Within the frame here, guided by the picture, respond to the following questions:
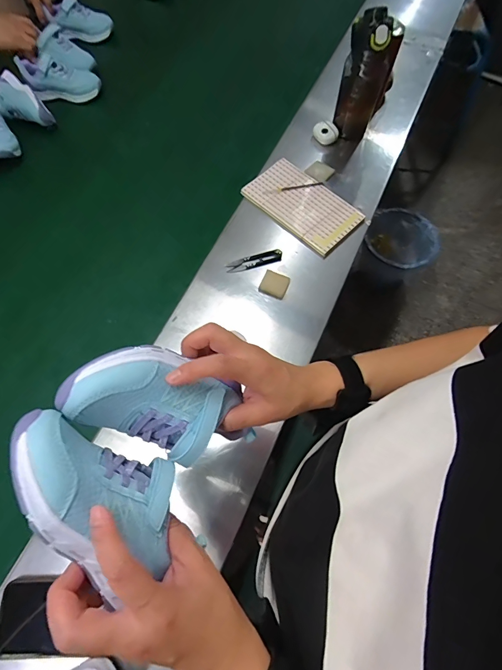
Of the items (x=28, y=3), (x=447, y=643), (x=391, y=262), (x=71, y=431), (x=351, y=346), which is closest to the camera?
(x=447, y=643)

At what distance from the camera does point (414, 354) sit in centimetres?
37.2

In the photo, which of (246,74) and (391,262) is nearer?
(246,74)

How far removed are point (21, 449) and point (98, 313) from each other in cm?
44.1

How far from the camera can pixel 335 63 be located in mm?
833

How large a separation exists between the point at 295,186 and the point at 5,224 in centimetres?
60.6

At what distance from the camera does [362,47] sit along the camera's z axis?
24.96 inches

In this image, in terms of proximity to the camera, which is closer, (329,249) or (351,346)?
(329,249)

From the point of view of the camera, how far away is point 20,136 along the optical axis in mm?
810

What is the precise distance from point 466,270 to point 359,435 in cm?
152.8

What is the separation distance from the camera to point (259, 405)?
12.87 inches

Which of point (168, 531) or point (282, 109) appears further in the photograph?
point (282, 109)

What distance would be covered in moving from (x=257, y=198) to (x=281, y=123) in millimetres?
232

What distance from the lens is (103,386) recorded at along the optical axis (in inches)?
10.38

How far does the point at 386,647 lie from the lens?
0.23 meters

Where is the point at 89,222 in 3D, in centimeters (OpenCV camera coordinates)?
(-34.3, -23.9, 77.0)

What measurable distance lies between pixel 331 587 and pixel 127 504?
17.0cm

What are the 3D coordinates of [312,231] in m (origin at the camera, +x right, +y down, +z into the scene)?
(0.114, -0.190, 0.668)

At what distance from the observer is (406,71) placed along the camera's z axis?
2.772 feet

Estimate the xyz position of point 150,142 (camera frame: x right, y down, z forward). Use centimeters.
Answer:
(-22.3, -42.6, 80.0)

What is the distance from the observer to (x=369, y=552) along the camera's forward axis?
0.872ft

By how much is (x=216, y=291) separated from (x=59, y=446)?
0.42m

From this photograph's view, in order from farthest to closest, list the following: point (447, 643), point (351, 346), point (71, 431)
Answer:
point (351, 346), point (71, 431), point (447, 643)
